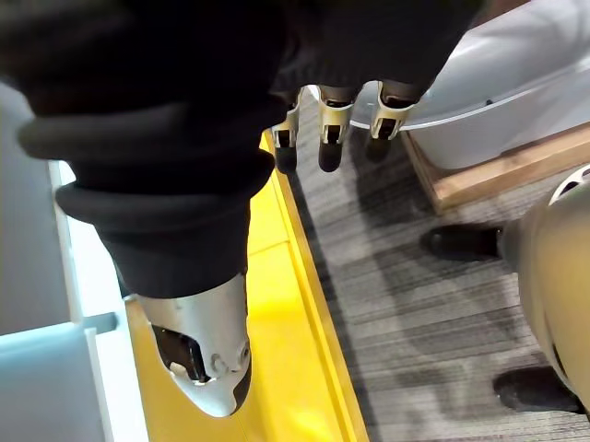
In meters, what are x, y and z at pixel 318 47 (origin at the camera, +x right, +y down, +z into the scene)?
(0.007, -0.040, 0.062)

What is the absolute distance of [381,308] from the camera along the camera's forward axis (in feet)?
1.93

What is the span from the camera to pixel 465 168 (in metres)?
0.40

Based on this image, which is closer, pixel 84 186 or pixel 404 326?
pixel 84 186

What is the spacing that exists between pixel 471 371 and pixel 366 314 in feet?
0.68

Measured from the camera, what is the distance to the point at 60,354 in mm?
764

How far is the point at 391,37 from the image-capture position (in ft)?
0.22

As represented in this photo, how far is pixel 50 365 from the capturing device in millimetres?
736

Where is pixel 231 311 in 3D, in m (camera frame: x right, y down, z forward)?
(-0.013, 0.020, 0.068)

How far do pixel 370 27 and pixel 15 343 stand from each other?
3.243 feet

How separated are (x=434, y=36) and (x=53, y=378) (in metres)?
1.03

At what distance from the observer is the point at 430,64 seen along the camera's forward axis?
82 millimetres

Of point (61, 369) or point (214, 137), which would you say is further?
point (61, 369)

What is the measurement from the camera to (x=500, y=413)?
492 millimetres

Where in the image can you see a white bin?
(498, 102)

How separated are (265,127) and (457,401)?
0.66m

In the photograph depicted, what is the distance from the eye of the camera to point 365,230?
613mm

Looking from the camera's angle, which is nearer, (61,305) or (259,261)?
(259,261)
